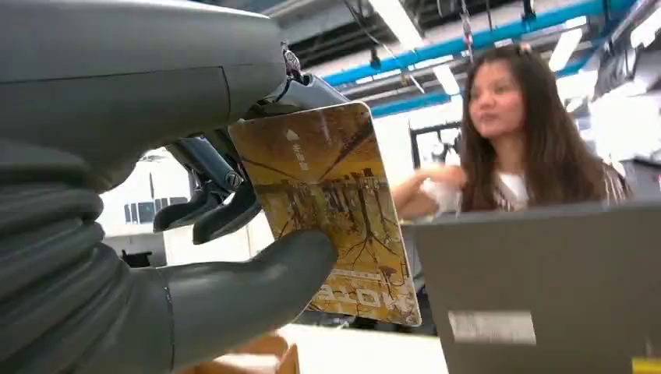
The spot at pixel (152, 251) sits 33.6 inches from the camera.
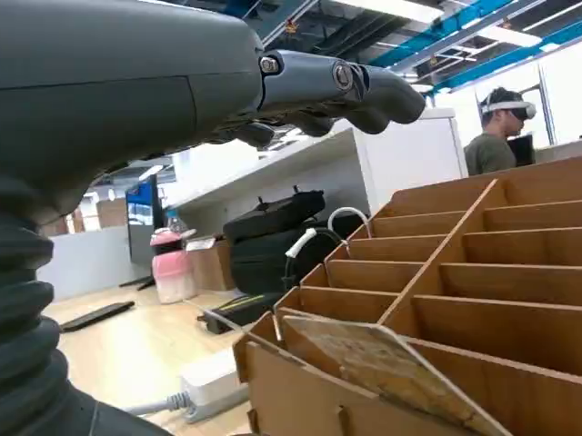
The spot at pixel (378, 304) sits 7.8 inches from the camera.
